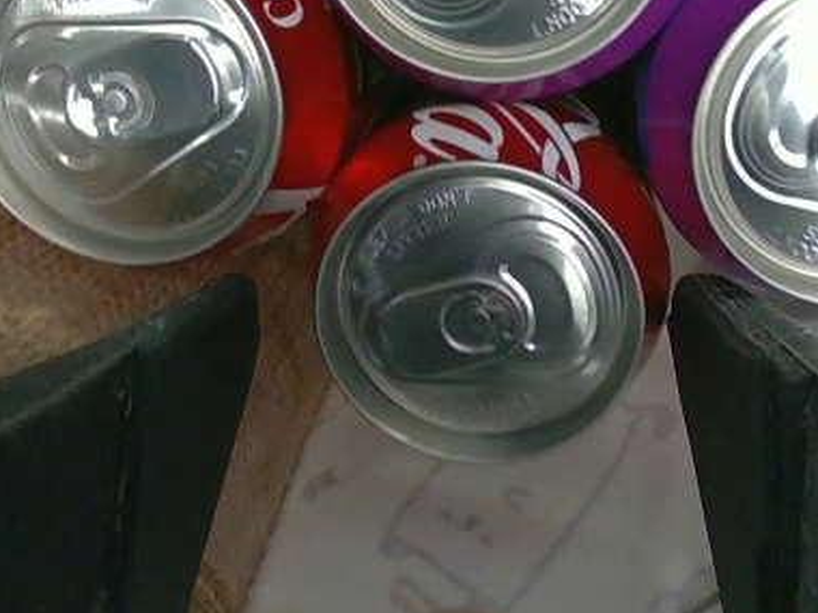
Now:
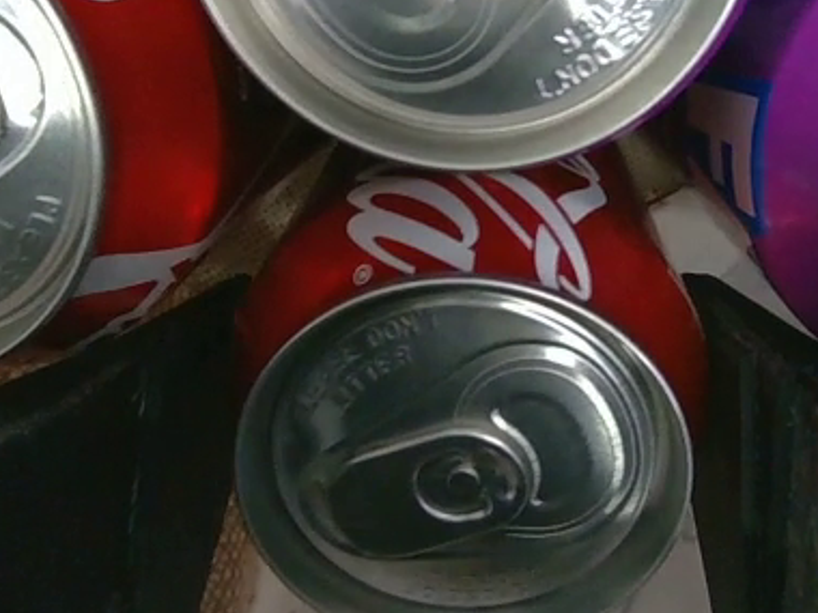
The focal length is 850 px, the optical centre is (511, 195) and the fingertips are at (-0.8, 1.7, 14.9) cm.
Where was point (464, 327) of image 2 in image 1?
[487, 203]
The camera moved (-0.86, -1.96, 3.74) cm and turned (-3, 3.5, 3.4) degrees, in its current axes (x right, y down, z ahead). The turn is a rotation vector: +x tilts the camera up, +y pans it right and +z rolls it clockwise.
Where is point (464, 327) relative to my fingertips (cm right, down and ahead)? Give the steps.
In image 1: (487, 203)
Lens distortion: small
Without the rotation = (487, 203) rotated by (3, -3.5, -3.4) degrees = (434, 161)
Shift in y = 161 - 327 = -166 px
Pixels from centre = 161 - 195 = -34 px
Depth = (focal length * move down - pixels from centre * move ahead) / shift = (850 * (-1.96) - (-34) * 3.74) / (-166) = (-1666 - (-127.16)) / (-166) = -1538.84 / (-166) = 9.3 cm
Right of the camera = (x - centre x) * depth / focal length = (464 - 511) * 9.3 / 850 = -0.5 cm
Down from the camera = (y - centre y) * depth / focal length = (327 - 195) * 9.3 / 850 = 1.4 cm
Offset = (right, down, depth) - fingertips = (-0.5, 1.4, 9.3) - (-0.8, 1.7, 14.9) = (0.3, -0.3, -5.6) cm
If I closed now, would that point be between the fingertips? no
